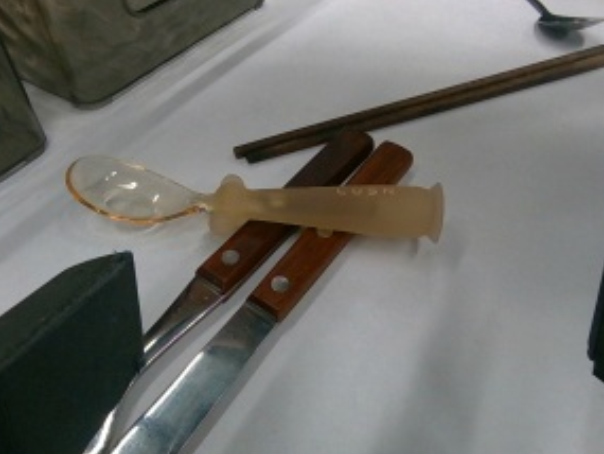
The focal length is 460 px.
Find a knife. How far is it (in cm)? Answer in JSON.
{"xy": [176, 423], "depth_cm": 12.6}
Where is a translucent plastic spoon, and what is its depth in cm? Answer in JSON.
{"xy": [119, 189], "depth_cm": 16.4}
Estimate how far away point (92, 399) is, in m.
0.076
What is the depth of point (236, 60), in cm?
25.1
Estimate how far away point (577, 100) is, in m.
0.251
